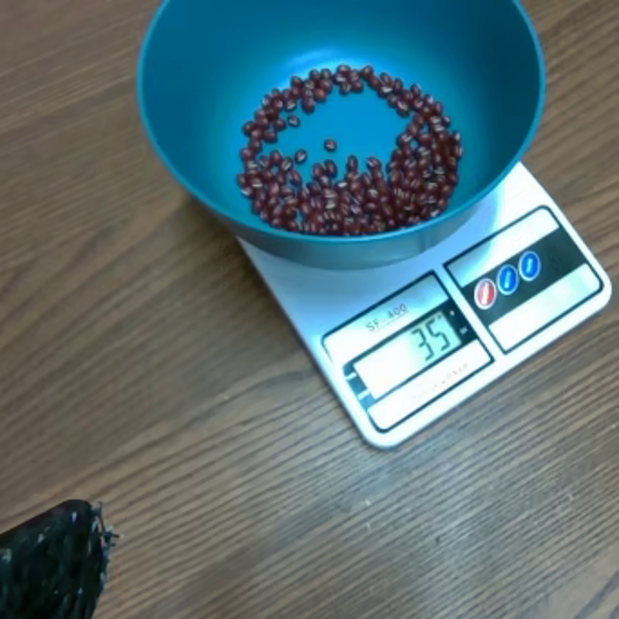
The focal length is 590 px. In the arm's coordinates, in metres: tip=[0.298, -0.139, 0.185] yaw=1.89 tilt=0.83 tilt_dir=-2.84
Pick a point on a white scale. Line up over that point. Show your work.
White scale: at (415, 326)
Spot straight below the gripper: (377, 549)
Gap right in the image ~ 0.016 m
Gap up in the image ~ 0.104 m
Image right, in the arm's axes = (cos(yaw), sin(yaw)) = (cos(1.89), sin(1.89)) = (-0.314, 0.949)
Image up, in the arm's axes = (-sin(yaw), cos(yaw)) = (-0.949, -0.314)
Move = gap right * image right + gap up * image up = 0.016 * (-0.314, 0.949) + 0.104 * (-0.949, -0.314) = (-0.104, -0.017) m
Goal = tip + move = (0.298, -0.139) + (-0.104, -0.017) = (0.194, -0.156) m
Length of the move = sqrt((-0.104)**2 + (-0.017)**2) = 0.105 m
Lined up to begin with (within 0.02 m)? 0.105 >= 0.02, so no
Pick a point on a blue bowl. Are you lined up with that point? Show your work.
Blue bowl: at (227, 47)
Spot straight below the gripper: (377, 549)
Gap right in the image ~ -0.078 m
Gap up in the image ~ 0.225 m
Image right, in the arm's axes = (cos(yaw), sin(yaw)) = (cos(1.89), sin(1.89)) = (-0.314, 0.949)
Image up, in the arm's axes = (-sin(yaw), cos(yaw)) = (-0.949, -0.314)
Move = gap right * image right + gap up * image up = -0.078 * (-0.314, 0.949) + 0.225 * (-0.949, -0.314) = (-0.189, -0.145) m
Goal = tip + move = (0.298, -0.139) + (-0.189, -0.145) = (0.109, -0.284) m
Length of the move = sqrt((-0.189)**2 + (-0.145)**2) = 0.238 m
Lined up (within 0.02 m)? 0.238 >= 0.02, so no
